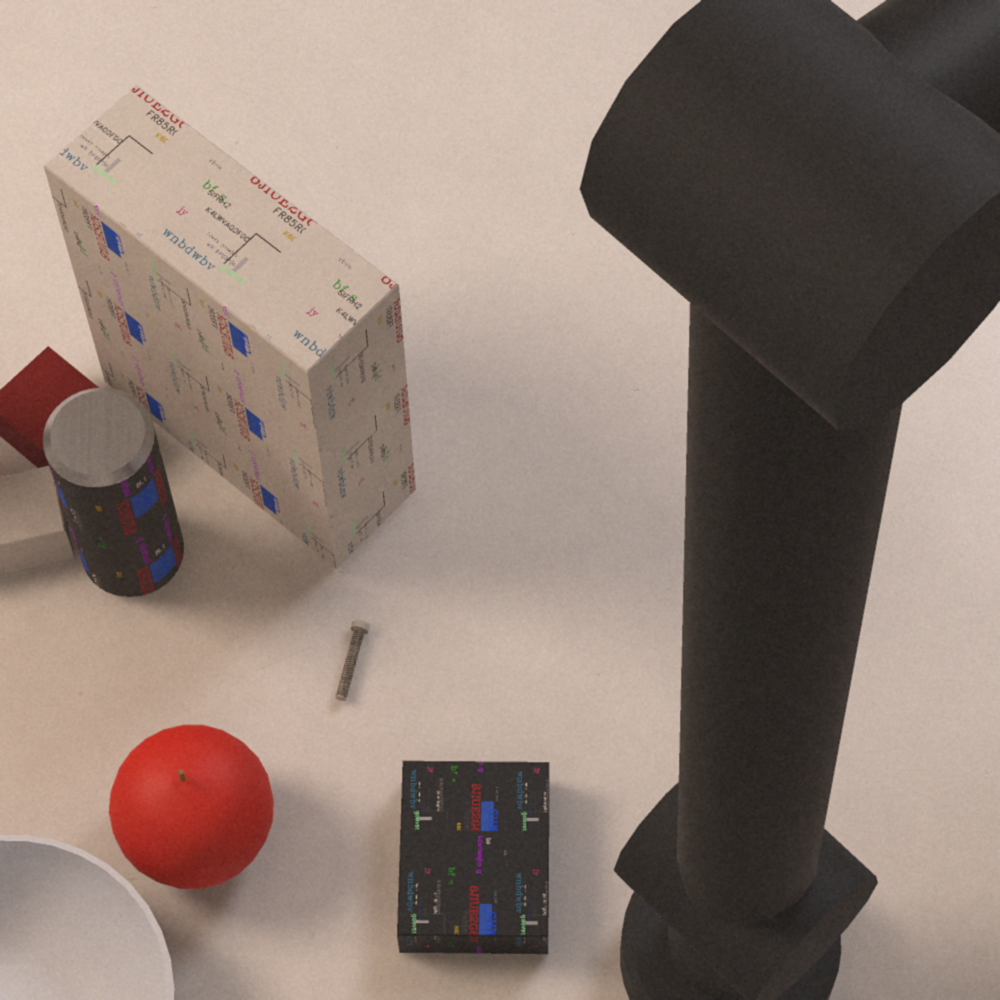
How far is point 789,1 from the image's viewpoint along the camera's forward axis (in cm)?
65.8

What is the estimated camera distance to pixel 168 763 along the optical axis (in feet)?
4.229

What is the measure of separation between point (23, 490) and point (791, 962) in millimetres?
476

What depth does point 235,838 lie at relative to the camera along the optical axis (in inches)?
50.71

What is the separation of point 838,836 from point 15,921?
40.2cm

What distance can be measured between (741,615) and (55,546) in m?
0.625

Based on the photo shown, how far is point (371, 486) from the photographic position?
1.378 metres

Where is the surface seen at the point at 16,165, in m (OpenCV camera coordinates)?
(-0.269, -0.186, 1.526)

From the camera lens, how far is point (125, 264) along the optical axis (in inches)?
51.07

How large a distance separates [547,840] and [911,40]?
2.327 feet

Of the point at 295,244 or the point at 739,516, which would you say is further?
the point at 295,244

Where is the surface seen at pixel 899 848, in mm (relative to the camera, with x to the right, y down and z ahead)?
(196, 171, 1342)

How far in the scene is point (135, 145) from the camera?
1282 mm

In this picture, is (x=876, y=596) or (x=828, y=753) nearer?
(x=828, y=753)

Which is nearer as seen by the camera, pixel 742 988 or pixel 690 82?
pixel 690 82

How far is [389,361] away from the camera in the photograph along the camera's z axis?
1.295 m

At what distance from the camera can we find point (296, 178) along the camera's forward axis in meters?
1.520

